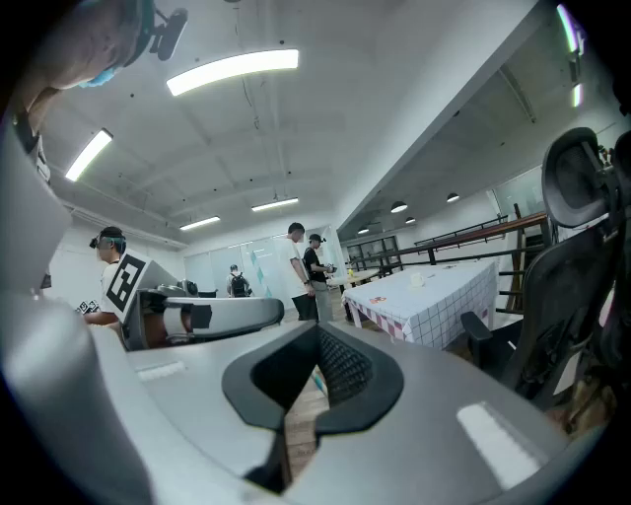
In terms of distance from the camera, does point (378, 162) exceed the cup at (417, 278)? Yes
Would point (348, 147) be farther from the viewpoint than point (190, 233)? No
Pick the farther one: point (319, 164) or point (245, 253). Point (245, 253)
What's the spatial distance between the cup at (417, 278) and point (319, 164), in metres? Round it. 3.7 meters
Report the depth value at point (261, 160). [metres] Round it. 3.0 meters
How far off is point (204, 164) from whoever took this picture, in metres? Round it. 2.6 meters
Find the distance between point (261, 160) and point (190, 233). [metres] Round it. 3.7 meters
